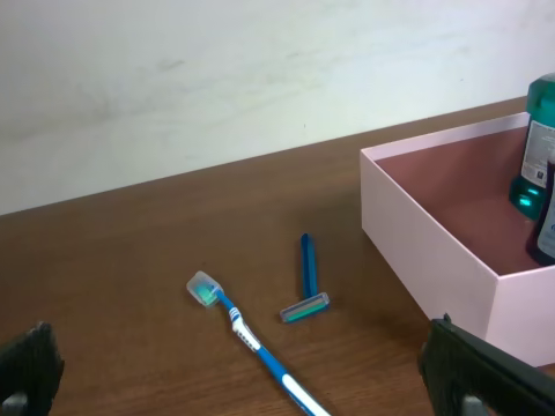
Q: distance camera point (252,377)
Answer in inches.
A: 10.9
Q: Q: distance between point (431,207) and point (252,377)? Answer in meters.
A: 0.262
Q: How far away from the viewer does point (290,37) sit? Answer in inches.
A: 21.7
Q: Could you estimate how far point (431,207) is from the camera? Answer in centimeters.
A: 41.5
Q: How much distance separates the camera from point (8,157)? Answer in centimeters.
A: 55.1
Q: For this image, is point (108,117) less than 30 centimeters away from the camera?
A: no
